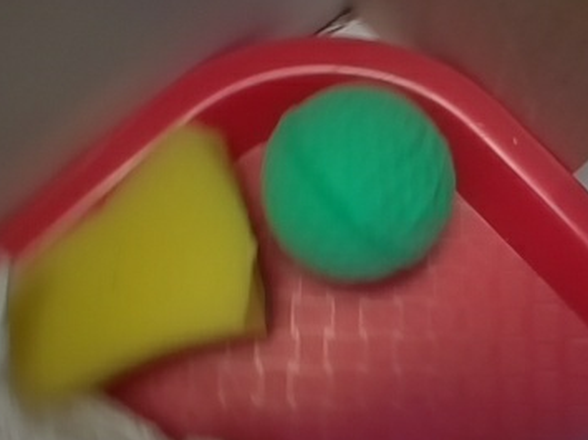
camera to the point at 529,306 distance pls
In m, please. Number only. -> 0.128
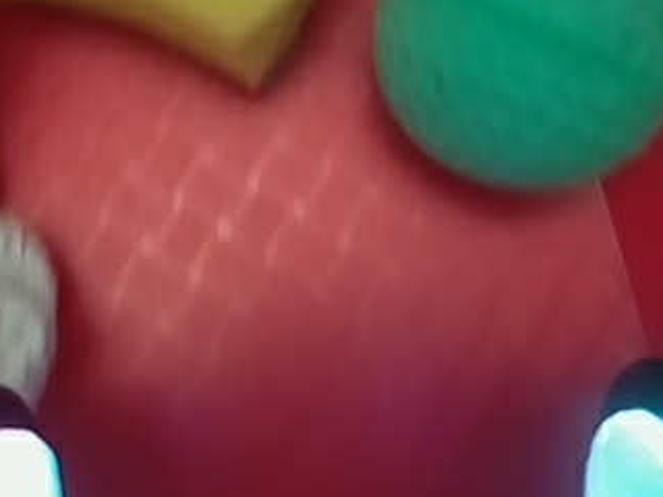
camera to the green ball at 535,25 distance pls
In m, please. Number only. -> 0.082
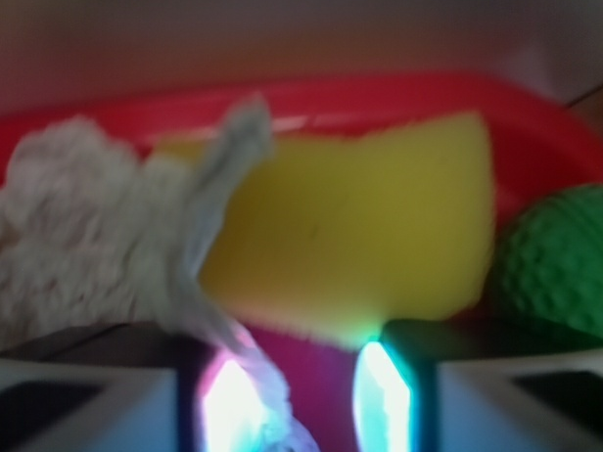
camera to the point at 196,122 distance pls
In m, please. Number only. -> 0.065
